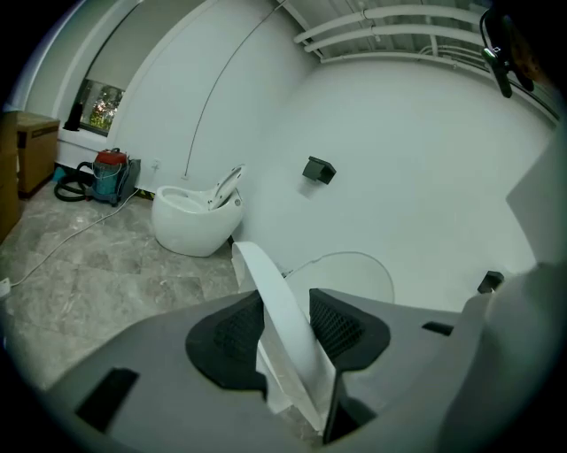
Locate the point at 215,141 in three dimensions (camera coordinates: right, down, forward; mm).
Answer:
(-729, -878, 1213)

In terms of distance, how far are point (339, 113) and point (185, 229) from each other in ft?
4.693

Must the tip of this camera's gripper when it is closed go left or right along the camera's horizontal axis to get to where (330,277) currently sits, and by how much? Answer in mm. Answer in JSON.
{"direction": "right", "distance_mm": 142}

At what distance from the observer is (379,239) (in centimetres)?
56.7

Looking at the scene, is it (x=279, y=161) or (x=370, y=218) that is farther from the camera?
(x=279, y=161)

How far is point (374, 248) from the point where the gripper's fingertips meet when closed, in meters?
0.637

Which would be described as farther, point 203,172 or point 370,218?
point 203,172

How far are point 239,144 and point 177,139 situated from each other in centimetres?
66.8

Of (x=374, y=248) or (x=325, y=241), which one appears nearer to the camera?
(x=374, y=248)

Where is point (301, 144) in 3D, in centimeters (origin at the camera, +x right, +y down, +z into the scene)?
(14.8, -65.7, 102.3)

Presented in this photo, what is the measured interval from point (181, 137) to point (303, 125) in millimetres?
1201

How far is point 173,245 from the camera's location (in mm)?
819

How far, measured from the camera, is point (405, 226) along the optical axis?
19.62 inches

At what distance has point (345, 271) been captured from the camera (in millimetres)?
378

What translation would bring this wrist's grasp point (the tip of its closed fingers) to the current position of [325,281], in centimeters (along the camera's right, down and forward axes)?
(12.6, 13.7, 29.2)

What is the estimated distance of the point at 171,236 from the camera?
777 mm

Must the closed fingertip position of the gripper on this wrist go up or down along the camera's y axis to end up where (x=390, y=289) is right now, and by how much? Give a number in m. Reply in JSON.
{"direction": "down", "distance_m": 0.125}

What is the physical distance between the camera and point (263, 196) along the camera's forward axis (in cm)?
118.9

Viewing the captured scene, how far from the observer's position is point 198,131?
106.6cm

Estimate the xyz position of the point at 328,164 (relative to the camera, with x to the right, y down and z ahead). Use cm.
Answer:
(25.6, -34.1, 71.8)

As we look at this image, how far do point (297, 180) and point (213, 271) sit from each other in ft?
3.174

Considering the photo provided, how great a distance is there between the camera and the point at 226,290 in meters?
0.885

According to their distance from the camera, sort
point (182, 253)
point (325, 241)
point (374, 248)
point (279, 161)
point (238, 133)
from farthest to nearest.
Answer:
point (238, 133)
point (279, 161)
point (182, 253)
point (325, 241)
point (374, 248)

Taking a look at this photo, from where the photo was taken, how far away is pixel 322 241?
75.7 centimetres

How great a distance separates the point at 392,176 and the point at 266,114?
58.75 inches

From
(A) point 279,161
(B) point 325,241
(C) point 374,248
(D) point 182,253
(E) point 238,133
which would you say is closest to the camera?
(C) point 374,248

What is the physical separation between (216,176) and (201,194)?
48.8 cm
